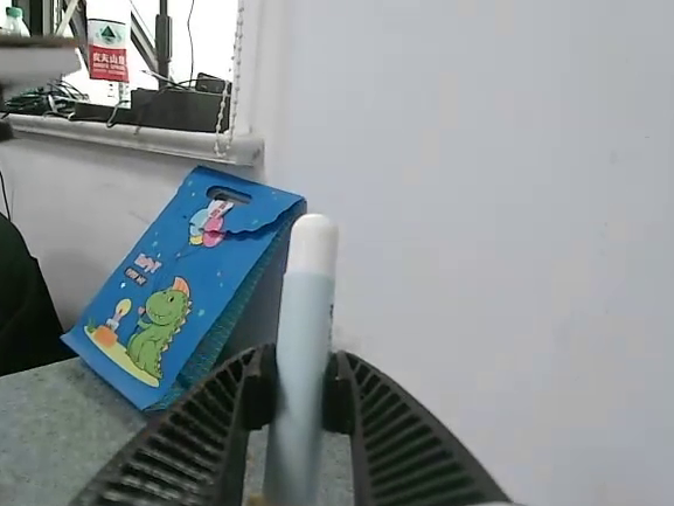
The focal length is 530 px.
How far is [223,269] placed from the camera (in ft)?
1.83

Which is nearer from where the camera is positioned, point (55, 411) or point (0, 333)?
point (55, 411)

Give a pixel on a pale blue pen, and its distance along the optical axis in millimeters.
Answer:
(304, 318), 124 millimeters

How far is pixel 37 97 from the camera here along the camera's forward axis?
1.03 meters

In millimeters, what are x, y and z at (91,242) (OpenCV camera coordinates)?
(-404, -17, 872)

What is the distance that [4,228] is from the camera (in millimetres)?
741

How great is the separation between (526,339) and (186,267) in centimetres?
36.1

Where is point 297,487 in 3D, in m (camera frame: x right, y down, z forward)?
(-0.009, 0.055, 0.122)

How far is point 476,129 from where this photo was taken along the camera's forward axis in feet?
1.46

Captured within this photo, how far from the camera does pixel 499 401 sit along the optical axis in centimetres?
45.1

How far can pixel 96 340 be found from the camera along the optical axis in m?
0.58

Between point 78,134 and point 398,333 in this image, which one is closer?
point 398,333

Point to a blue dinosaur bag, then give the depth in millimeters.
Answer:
(187, 293), 564 millimeters

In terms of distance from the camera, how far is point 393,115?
496 millimetres

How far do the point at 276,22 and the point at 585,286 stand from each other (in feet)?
1.38

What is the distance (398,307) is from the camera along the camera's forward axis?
508 mm

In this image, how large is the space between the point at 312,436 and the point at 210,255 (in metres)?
0.47

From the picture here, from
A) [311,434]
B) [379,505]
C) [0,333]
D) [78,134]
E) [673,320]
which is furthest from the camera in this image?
[78,134]

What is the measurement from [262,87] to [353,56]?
0.13 meters
